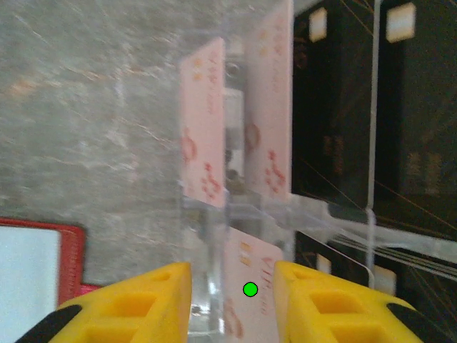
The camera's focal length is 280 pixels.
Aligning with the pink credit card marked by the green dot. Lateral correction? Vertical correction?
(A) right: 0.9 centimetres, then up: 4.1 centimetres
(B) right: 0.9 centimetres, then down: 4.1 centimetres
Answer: (B)
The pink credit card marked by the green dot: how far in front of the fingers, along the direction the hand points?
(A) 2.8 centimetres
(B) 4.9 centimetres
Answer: (A)
